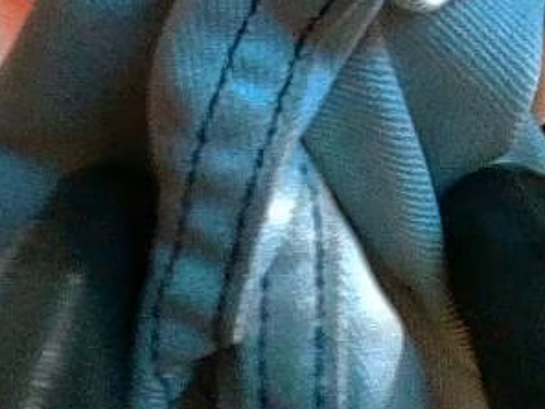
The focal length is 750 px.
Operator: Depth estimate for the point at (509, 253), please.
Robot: 8.4 centimetres
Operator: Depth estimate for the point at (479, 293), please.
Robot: 8.7 centimetres
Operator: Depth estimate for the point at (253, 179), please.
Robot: 7.5 centimetres
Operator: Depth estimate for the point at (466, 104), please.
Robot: 8.6 centimetres
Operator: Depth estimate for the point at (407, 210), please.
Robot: 8.9 centimetres
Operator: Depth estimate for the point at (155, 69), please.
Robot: 7.6 centimetres
